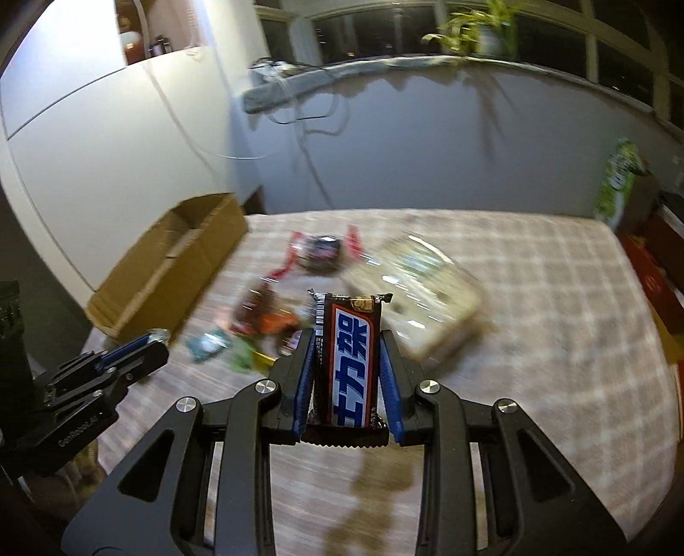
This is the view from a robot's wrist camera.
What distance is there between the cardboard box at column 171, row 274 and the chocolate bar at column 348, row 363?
248 mm
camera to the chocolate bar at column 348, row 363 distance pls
102 mm
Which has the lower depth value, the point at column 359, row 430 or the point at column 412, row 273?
the point at column 359, row 430
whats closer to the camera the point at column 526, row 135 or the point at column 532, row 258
the point at column 532, row 258
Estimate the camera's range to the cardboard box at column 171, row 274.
251 mm
